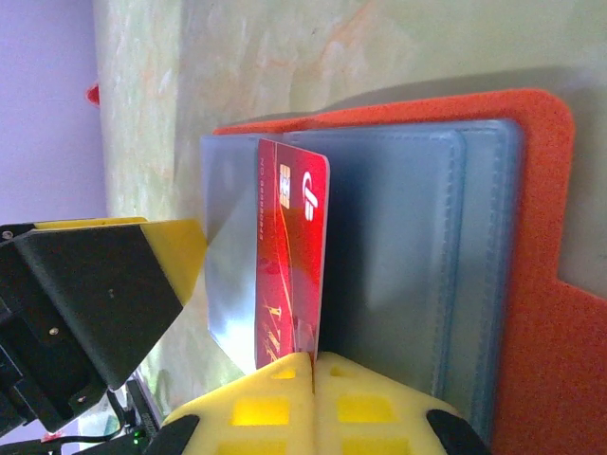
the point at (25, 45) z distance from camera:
485 millimeters
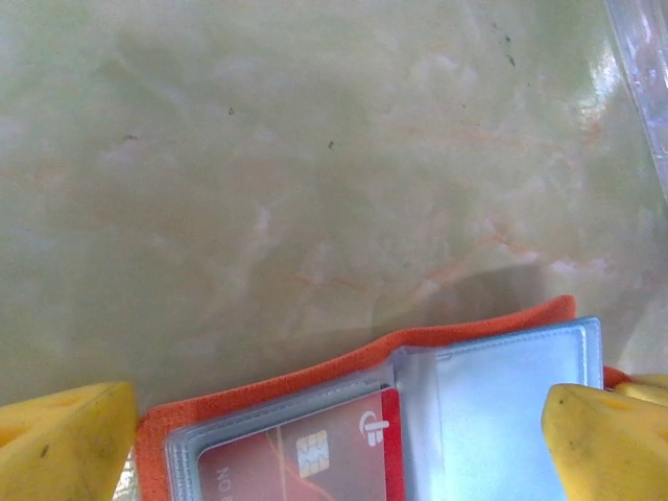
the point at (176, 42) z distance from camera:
97 millimeters
